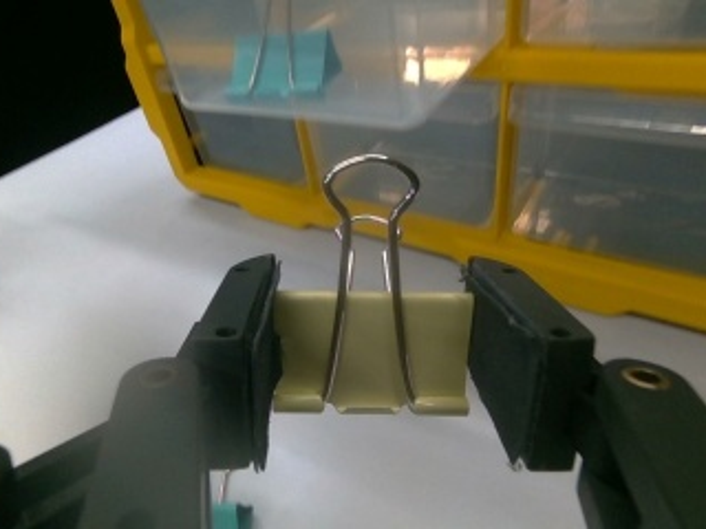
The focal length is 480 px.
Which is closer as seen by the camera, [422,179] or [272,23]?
[272,23]

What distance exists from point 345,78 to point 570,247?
0.14 meters

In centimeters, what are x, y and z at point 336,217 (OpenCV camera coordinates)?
(-1.1, -3.0, 30.4)

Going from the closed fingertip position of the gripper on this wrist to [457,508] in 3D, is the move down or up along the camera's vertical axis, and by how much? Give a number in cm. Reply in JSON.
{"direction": "down", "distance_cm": 8.3}

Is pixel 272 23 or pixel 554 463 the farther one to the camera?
pixel 272 23

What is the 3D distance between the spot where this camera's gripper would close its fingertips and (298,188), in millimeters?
222

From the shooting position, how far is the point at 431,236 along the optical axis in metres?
0.27

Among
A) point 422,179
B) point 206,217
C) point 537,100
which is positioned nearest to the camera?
point 537,100

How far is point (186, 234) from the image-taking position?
0.35m

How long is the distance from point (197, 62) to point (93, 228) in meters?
0.24

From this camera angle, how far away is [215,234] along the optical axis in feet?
1.12

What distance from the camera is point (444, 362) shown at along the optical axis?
0.09 m

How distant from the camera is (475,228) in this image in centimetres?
26.2

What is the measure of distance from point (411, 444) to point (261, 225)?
0.647ft

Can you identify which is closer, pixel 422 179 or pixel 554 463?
pixel 554 463

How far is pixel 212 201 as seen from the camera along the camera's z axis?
380mm

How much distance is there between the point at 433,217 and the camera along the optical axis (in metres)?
0.27

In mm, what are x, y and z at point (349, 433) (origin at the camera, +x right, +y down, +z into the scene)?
(-2, 72, 205)

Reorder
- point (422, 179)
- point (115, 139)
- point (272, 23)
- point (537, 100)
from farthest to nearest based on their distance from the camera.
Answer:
1. point (115, 139)
2. point (422, 179)
3. point (537, 100)
4. point (272, 23)

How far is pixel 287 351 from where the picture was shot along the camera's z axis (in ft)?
0.30

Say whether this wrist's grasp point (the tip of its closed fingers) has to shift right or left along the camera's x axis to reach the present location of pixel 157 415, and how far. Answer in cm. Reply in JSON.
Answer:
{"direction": "left", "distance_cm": 2.6}

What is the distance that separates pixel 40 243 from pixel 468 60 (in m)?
0.35

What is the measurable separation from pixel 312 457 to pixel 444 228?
0.14 metres

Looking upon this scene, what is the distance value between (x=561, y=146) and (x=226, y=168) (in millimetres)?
239

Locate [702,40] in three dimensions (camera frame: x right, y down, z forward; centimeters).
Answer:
(11.6, -7.5, 16.5)

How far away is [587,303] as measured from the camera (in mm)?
236

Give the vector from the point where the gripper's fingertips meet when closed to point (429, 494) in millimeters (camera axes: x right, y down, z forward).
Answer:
(26, 80, 69)
